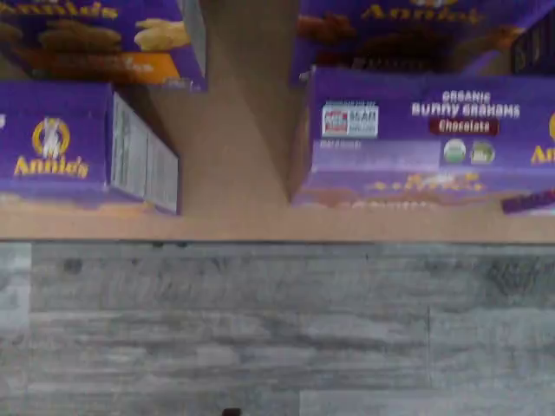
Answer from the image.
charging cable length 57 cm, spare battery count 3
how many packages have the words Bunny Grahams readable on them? There is one.
In this image, which is closer: point 538,315 or the bottom shelf at pixel 242,130? Tell me briefly. I'd say the bottom shelf at pixel 242,130.
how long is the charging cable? 57 cm
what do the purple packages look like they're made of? Thin cardboard
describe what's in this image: Purple Annie's snack boxes sit on a tan shelf, with a grey wood-look floor in front of it.
